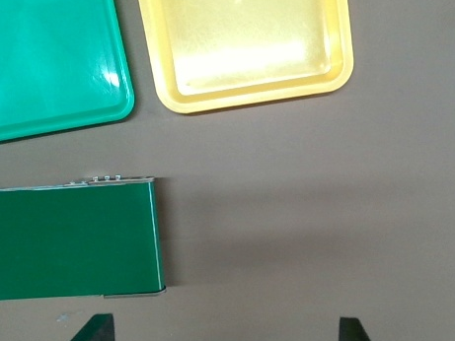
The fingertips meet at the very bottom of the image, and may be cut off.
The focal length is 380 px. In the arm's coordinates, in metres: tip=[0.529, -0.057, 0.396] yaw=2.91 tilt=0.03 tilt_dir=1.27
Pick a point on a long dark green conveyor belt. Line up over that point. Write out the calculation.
Long dark green conveyor belt: at (35, 244)
Where the gripper would land: (245, 190)
Offset right in the image ≈ -0.277 m
Offset up in the image ≈ -0.059 m
Image right, in the arm's axes = (cos(yaw), sin(yaw)) = (cos(2.91), sin(2.91)) = (-0.973, 0.230)
Image up, in the arm's axes = (-sin(yaw), cos(yaw)) = (-0.230, -0.973)
Move = offset right × image right + offset up × image up = -0.277 × (-0.973, 0.230) + (-0.059) × (-0.230, -0.973) = (0.283, -0.006) m
New position = tip + move = (0.529, -0.057) + (0.283, -0.006) = (0.812, -0.063) m
Length of the move = √(0.283² + (-0.006)²) = 0.283 m
Lined up before the move (within 0.02 m)? 0.283 ≥ 0.02, so no
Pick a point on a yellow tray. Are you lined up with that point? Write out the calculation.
Yellow tray: at (242, 20)
Where the gripper would land: (245, 190)
Offset right in the image ≈ 0.000 m
Offset up in the image ≈ 0.232 m
Image right, in the arm's axes = (cos(yaw), sin(yaw)) = (cos(2.91), sin(2.91)) = (-0.973, 0.230)
Image up, in the arm's axes = (-sin(yaw), cos(yaw)) = (-0.230, -0.973)
Move = offset right × image right + offset up × image up = 0.000 × (-0.973, 0.230) + 0.232 × (-0.230, -0.973) = (-0.053, -0.226) m
New position = tip + move = (0.529, -0.057) + (-0.053, -0.226) = (0.476, -0.283) m
Length of the move = √((-0.053)² + (-0.226)²) = 0.232 m
Lined up (within 0.02 m)? 0.232 ≥ 0.02, so no
